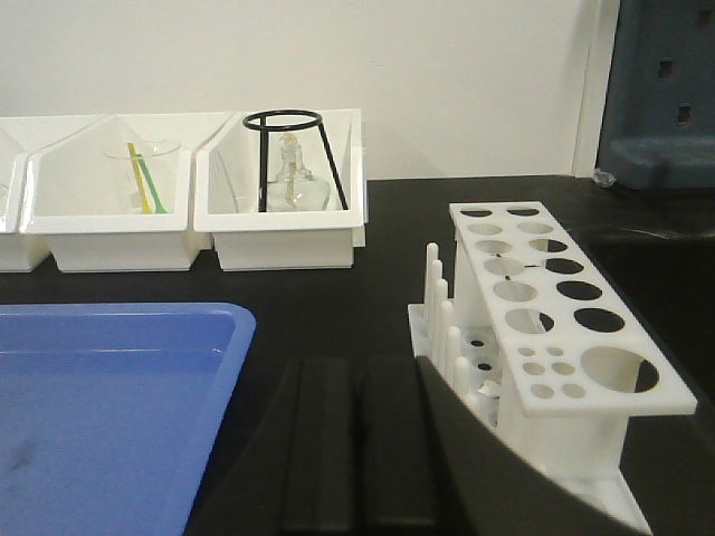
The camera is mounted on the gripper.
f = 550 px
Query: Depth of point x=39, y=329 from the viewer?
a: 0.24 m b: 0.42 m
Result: b
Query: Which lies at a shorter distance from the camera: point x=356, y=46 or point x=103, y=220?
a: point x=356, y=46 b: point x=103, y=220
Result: b
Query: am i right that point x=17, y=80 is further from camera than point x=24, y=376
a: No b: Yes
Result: b
